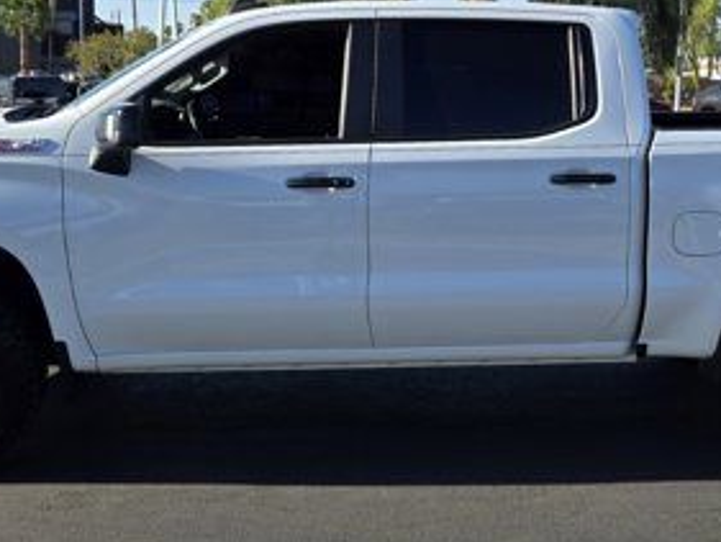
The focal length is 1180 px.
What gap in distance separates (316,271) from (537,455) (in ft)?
4.51

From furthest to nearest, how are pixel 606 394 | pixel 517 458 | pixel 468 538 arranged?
1. pixel 606 394
2. pixel 517 458
3. pixel 468 538

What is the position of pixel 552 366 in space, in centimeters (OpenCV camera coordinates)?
(114, 56, 698)

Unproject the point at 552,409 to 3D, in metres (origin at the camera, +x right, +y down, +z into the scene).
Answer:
(1.00, 0.71, 6.10)

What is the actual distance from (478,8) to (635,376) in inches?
101

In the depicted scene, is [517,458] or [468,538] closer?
[468,538]

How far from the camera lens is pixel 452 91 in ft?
16.4

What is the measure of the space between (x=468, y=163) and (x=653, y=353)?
3.85 ft

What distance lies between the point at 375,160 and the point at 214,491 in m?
1.52

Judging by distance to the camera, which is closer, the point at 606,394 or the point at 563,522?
the point at 563,522

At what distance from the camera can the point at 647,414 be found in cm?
599

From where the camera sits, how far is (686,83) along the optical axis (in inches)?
2789

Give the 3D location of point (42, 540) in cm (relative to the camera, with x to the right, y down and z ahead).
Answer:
(-117, 99, 446)

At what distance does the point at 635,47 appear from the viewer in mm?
5108

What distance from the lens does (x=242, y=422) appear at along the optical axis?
5.88 m

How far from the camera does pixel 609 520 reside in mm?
4588

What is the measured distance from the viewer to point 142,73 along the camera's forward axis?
4939 millimetres

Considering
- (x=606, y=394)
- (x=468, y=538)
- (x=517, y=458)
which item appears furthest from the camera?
(x=606, y=394)

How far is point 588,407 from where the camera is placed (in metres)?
6.14

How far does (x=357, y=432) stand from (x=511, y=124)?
171cm

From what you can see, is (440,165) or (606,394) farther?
(606,394)

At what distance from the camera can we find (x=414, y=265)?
4.89 metres

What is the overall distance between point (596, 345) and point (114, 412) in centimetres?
253
